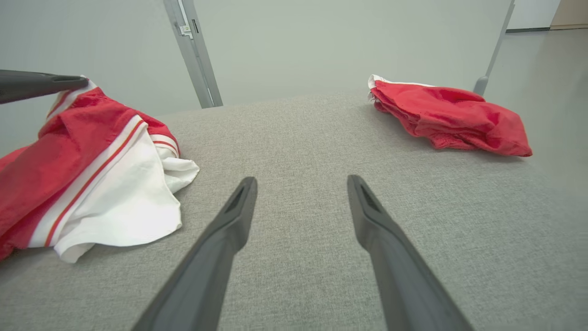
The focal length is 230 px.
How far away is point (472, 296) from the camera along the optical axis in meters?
0.155

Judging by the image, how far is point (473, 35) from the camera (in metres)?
0.720

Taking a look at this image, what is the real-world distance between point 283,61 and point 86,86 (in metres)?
0.567

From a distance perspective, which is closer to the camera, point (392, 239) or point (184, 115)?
point (392, 239)

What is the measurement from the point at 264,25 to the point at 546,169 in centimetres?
68.0

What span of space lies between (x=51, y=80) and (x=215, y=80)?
55.8 cm

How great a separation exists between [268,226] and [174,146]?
152 millimetres

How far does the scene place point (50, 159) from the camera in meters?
0.205

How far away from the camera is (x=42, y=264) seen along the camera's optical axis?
0.636ft

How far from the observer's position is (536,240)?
18.0 cm

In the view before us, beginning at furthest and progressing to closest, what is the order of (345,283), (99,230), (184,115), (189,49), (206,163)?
1. (189,49)
2. (184,115)
3. (206,163)
4. (99,230)
5. (345,283)

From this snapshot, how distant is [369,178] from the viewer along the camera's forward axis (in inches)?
9.54

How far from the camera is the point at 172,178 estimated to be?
24.8cm

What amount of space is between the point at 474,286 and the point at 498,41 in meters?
0.954

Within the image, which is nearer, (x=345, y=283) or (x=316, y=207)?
(x=345, y=283)

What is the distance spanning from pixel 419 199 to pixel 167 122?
1.333 ft

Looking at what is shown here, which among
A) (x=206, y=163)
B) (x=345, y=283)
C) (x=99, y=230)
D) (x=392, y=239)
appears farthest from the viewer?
(x=206, y=163)

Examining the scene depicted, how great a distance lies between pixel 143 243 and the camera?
199mm

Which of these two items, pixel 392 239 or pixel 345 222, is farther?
pixel 345 222

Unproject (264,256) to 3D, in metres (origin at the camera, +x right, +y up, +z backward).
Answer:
(-0.024, -0.076, -0.187)

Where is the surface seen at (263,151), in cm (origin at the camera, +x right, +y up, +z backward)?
(-3.8, 1.7, -29.4)

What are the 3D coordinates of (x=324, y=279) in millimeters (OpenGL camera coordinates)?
(23, -86, -171)

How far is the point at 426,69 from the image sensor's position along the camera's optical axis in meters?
0.776
